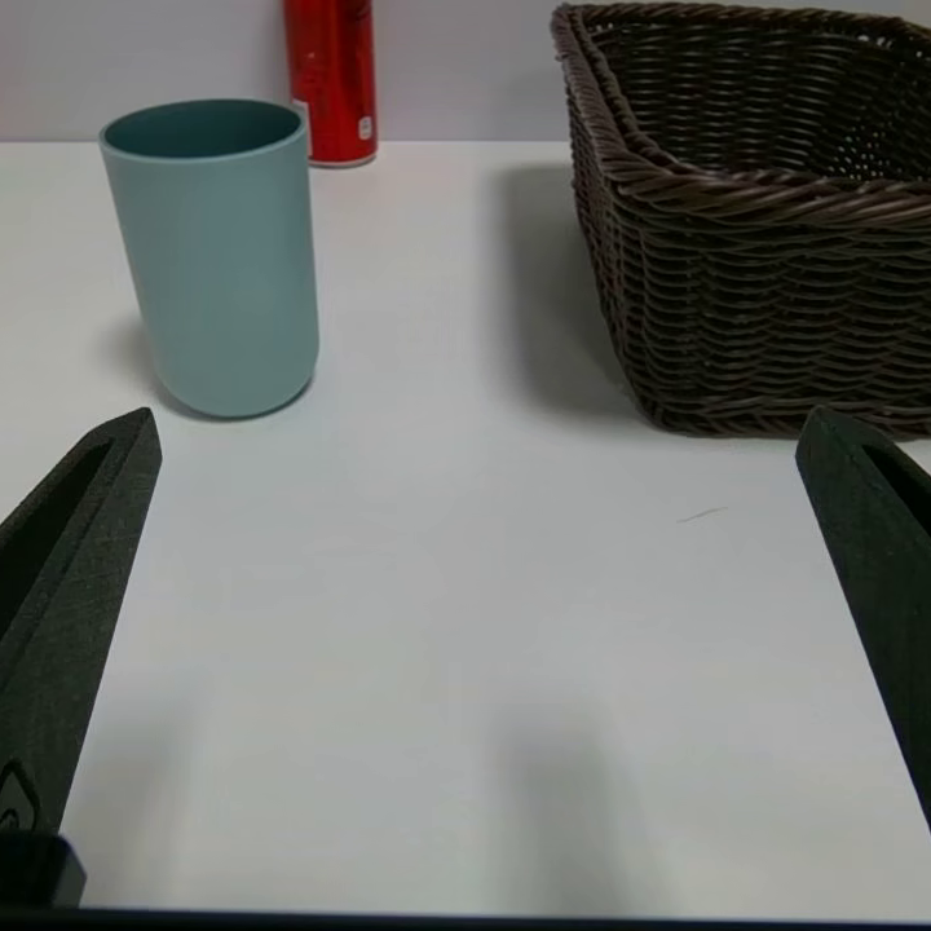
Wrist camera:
**If the image were rotated by two quarter turns, would the cup sit on the right or left?**
right

**If each half of the frame held a separate inventory, which half's inventory, right or left, would be missing the basket at (863, 245)?**
left

**Would someone who claims the basket at (863, 245) lies left of the image centre be mistaken?**
yes

**If you pull the cup toward the centre of the photo, on which side of it are you, left or right?**
right

